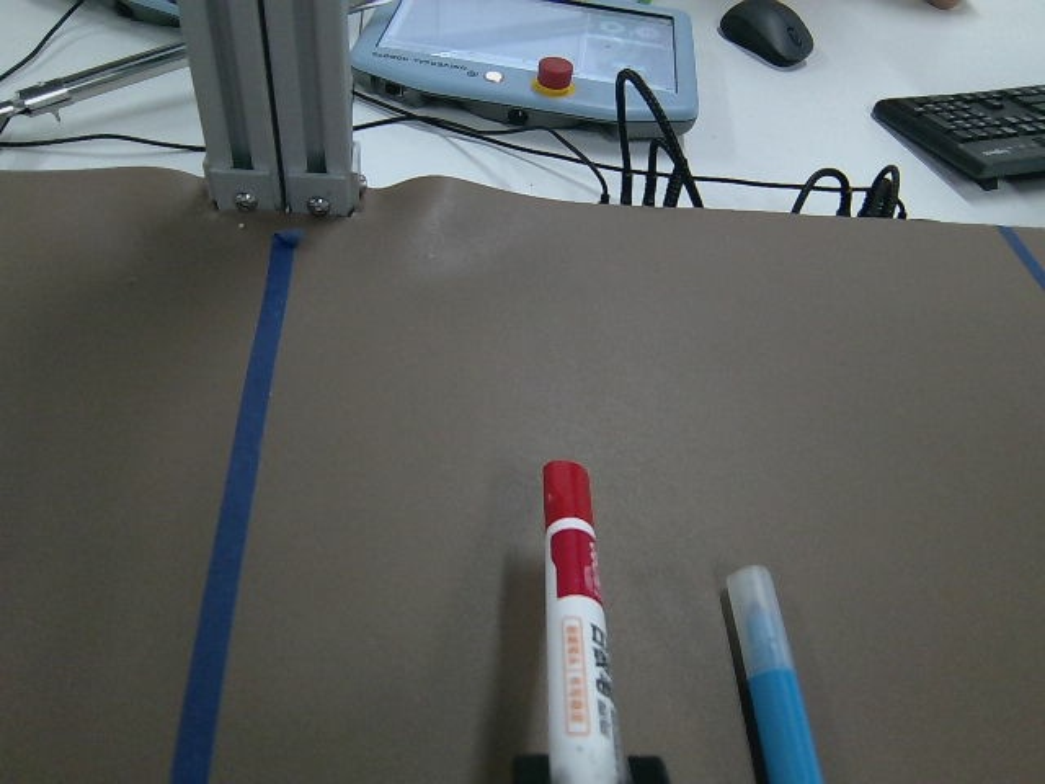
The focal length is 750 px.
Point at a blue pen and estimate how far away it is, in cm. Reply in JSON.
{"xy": [789, 752], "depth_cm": 21.7}
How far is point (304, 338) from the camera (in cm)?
31.4
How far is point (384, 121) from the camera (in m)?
0.625
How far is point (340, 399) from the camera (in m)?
0.296
